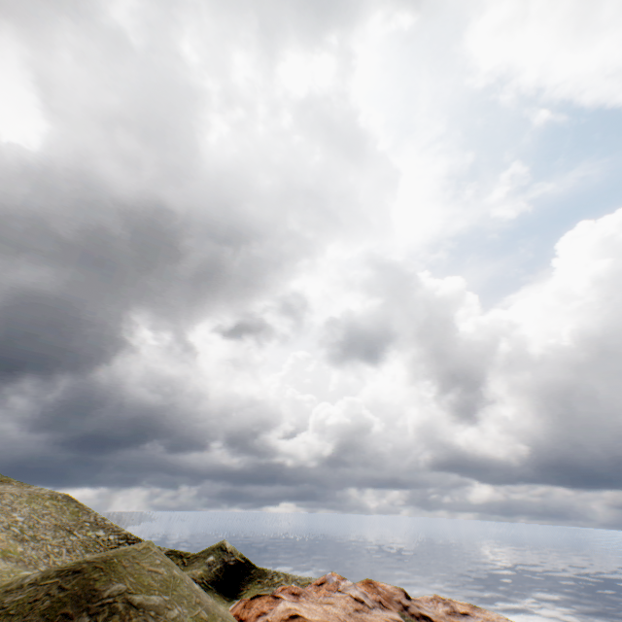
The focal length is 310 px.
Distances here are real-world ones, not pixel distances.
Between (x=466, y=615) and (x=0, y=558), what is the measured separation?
49.8 meters

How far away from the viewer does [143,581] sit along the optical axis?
66.5 feet

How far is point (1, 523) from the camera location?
1406 inches

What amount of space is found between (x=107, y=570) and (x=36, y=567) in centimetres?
2159

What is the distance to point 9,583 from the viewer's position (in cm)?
1992

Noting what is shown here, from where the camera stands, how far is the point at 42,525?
129ft

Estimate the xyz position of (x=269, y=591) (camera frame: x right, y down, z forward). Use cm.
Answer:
(-455, 3091, 3428)

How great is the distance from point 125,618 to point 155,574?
4266 millimetres

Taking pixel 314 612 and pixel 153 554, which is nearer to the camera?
pixel 153 554

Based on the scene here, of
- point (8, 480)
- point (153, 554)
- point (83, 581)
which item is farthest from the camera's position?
point (8, 480)

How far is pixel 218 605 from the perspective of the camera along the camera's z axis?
23.8 metres

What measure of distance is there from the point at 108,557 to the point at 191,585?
6.28 meters

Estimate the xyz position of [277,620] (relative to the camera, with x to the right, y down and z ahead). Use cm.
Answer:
(-236, 2176, 2186)

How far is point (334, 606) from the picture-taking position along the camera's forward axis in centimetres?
2650

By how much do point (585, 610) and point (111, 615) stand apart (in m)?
117

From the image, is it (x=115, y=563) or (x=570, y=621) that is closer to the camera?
(x=115, y=563)

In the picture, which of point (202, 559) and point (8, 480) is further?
point (8, 480)

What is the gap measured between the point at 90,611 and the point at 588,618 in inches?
4369

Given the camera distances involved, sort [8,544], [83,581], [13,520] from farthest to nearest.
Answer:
[13,520], [8,544], [83,581]

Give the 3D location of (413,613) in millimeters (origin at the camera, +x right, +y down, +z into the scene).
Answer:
(10962, 32367, 33250)

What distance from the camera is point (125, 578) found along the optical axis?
64.9 ft

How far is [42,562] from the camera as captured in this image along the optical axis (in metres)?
33.4

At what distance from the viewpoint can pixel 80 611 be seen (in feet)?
56.0
